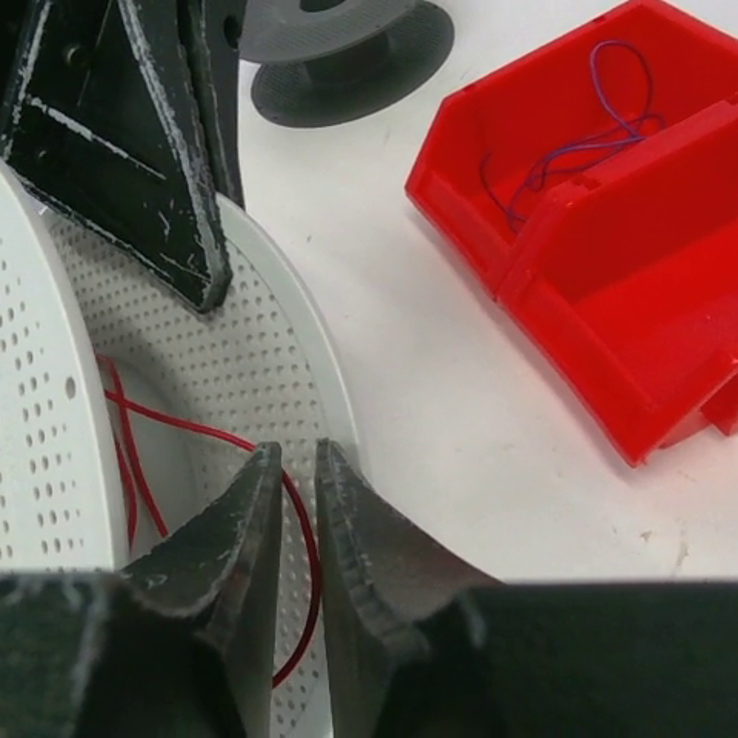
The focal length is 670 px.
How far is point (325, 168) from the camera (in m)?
0.547
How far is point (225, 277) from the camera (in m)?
0.174
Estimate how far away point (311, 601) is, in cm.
15.7
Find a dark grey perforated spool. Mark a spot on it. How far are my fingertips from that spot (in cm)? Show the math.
Where the fingertips would meet: at (299, 454), depth ≈ 14.9 cm
Dark grey perforated spool: at (360, 69), depth ≈ 58.9 cm
Ahead = object depth - fingertip depth = 58.9 - 14.9 = 44.0 cm
Right of the fingertips ≈ 5.0 cm
Down from the fingertips ≈ -29.0 cm
Straight-line distance = √(ahead² + right² + down²) = √(44.0² + 5.0² + (-29.0)²) = 52.9 cm
